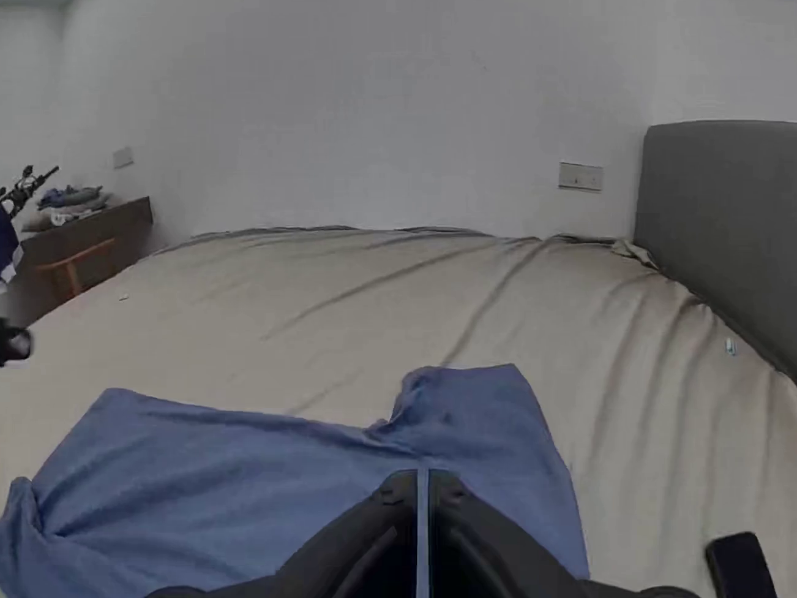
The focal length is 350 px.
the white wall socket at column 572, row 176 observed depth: 116.5 cm
